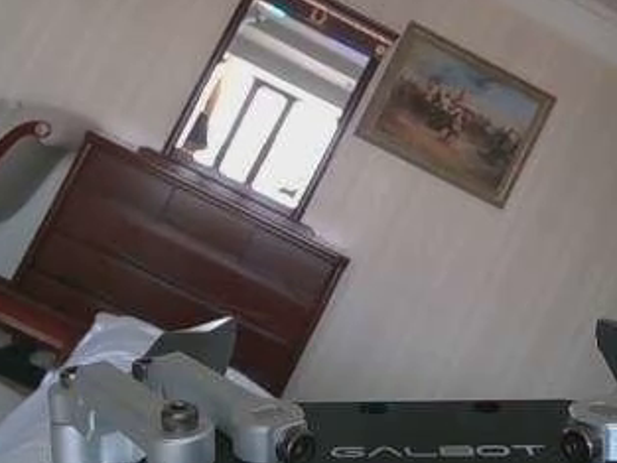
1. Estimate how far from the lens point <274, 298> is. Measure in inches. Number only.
125.1
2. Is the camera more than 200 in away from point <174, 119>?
no
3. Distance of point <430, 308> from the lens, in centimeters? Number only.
366.2
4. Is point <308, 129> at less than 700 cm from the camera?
yes
